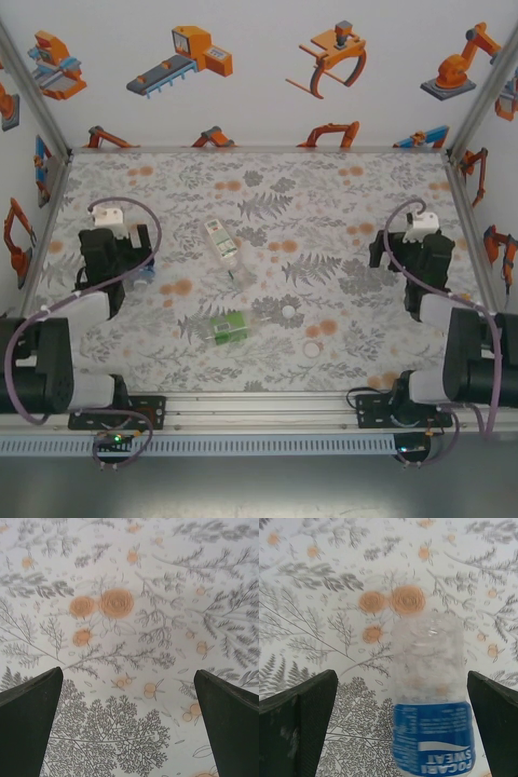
[request] The blue-labelled bottle at 431,696: left or right of the hand?
[A] left
[B] right
[reply] B
